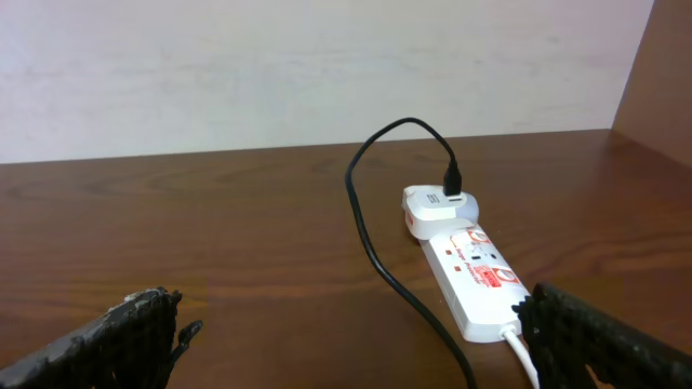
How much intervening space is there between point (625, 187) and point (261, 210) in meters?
0.489

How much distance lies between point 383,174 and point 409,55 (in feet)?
0.669

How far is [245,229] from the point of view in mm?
413

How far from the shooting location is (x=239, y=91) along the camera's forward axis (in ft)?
1.852

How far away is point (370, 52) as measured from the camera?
1.819 ft

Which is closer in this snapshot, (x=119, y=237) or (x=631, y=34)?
(x=119, y=237)

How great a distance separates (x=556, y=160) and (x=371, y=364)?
1.517 feet

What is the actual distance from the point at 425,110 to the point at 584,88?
290 mm

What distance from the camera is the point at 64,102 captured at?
54.6 centimetres

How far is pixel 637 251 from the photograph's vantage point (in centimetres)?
36.1

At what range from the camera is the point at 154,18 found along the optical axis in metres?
0.501

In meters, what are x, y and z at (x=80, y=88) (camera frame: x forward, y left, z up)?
(0.538, 0.406, 0.163)

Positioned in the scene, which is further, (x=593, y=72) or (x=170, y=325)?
(x=593, y=72)

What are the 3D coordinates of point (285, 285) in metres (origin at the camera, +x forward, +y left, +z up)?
(0.333, 0.054, -0.088)

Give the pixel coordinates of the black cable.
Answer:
[368,245]

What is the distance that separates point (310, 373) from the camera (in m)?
0.256

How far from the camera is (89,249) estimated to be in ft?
1.285

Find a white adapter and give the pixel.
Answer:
[439,205]

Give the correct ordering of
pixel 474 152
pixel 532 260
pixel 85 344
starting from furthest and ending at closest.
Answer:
pixel 474 152, pixel 532 260, pixel 85 344
